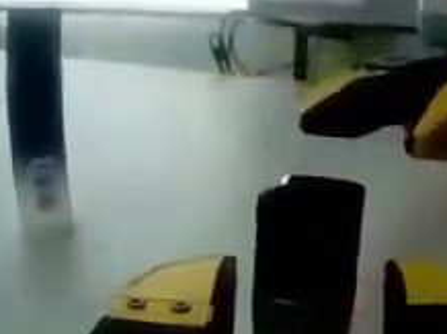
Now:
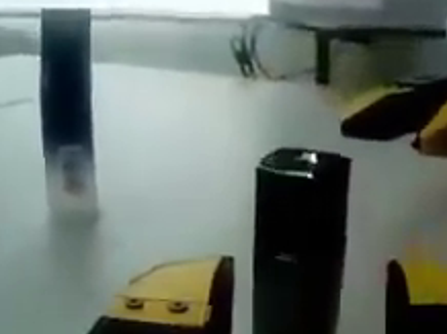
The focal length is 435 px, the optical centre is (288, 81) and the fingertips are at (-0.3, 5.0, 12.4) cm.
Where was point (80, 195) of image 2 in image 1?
[53, 211]
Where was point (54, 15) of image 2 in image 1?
[22, 15]
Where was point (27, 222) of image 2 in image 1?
[2, 227]
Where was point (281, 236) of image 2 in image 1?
[282, 276]
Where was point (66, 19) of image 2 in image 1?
[35, 20]
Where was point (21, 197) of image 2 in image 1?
out of view
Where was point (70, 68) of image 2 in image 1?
[39, 72]
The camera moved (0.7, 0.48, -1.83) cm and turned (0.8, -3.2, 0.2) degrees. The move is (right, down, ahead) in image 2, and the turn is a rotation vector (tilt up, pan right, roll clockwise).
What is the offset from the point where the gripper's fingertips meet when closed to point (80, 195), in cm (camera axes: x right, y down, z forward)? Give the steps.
Match in image 1: (53, 211)
Lens distortion: too large to triangulate
Estimated depth ≈ 22.5 cm
Right of the camera ≈ -12.0 cm
Down from the camera ≈ 6.6 cm
Offset = (right, down, depth) - fingertips = (-12.0, 6.6, 22.5) - (-0.3, 5.0, 12.4) = (-11.7, 1.6, 10.1) cm
Between the fingers? no
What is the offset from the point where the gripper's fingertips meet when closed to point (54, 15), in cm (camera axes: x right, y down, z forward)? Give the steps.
Match in image 1: (22, 15)
Lens distortion: too large to triangulate
Estimated depth ≈ 21.3 cm
Right of the camera ≈ -12.9 cm
Down from the camera ≈ -3.7 cm
Offset = (right, down, depth) - fingertips = (-12.9, -3.7, 21.3) - (-0.3, 5.0, 12.4) = (-12.6, -8.7, 8.9) cm
Between the fingers? no
